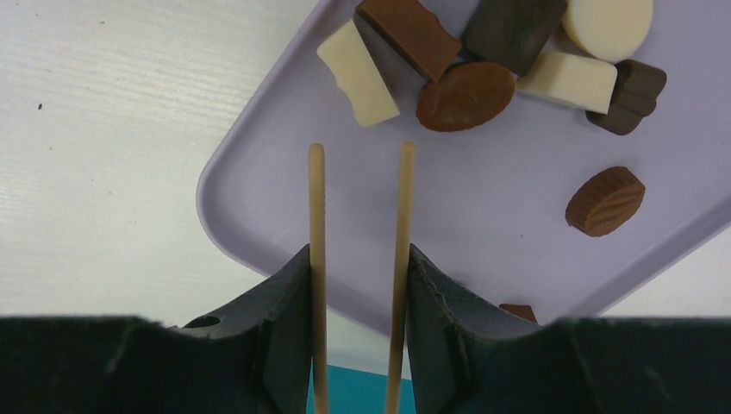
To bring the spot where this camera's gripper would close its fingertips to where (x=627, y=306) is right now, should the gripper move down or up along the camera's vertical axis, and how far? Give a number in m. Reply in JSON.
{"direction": "down", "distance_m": 0.046}

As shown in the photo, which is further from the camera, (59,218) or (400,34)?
(59,218)

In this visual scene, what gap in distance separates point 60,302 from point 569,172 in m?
0.265

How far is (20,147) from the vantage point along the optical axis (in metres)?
0.150

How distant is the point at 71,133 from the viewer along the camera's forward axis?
0.490 ft

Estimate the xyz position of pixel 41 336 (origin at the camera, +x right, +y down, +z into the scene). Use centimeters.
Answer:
(-2.9, 1.2, 3.3)

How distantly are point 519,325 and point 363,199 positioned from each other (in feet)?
0.368

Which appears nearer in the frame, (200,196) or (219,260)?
(200,196)

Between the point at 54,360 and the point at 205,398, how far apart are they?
2.1 centimetres

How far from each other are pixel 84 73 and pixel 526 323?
0.553ft

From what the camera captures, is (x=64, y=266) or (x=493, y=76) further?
(x=64, y=266)

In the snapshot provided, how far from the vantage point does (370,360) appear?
23.8 cm

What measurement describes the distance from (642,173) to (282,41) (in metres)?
0.179

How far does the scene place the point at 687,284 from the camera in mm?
229

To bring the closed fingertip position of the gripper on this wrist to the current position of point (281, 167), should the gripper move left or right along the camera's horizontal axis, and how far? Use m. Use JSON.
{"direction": "left", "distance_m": 0.034}

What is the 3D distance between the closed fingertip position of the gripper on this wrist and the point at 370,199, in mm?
33

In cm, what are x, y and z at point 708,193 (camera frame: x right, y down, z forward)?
(17.8, -0.8, 19.1)

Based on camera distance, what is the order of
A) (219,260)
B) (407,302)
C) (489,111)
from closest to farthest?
(407,302)
(489,111)
(219,260)

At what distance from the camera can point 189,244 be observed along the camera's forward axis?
18.1 centimetres

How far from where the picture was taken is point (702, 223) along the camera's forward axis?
0.648 feet

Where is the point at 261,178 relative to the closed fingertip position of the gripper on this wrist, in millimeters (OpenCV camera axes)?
(-43, -30, 15)

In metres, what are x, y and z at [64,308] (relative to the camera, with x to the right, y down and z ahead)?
(-0.157, 0.053, 0.194)

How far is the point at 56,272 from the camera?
0.182 m

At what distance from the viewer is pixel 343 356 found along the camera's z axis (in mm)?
234

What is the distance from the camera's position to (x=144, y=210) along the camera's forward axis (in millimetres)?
170

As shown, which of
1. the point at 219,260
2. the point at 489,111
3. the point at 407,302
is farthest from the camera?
the point at 219,260

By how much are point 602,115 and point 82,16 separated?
195mm
